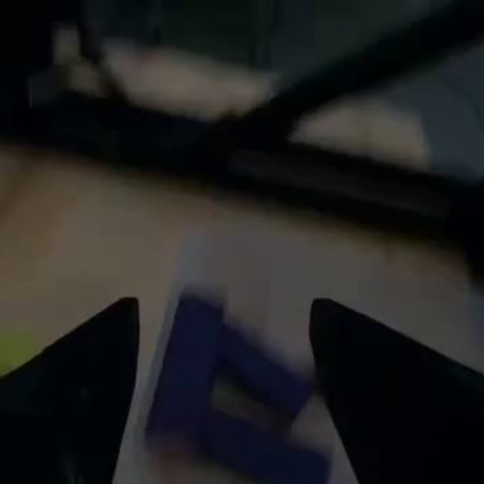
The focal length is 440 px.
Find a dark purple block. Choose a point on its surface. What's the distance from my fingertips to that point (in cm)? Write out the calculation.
Where the fingertips would meet: at (227, 321), depth ≈ 11.0 cm
Dark purple block: at (278, 387), depth ≈ 18.7 cm
Forward = object depth − fingertip depth = 18.7 − 11.0 = 7.7 cm
Right of the fingertips ≈ 3.0 cm
Down from the fingertips ≈ 4.2 cm
Straight-line distance = √(forward² + right² + down²) = √(7.7² + 3.0² + 4.2²) = 9.3 cm
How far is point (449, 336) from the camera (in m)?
0.251
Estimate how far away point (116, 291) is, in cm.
24.2
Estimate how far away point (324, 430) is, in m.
0.203
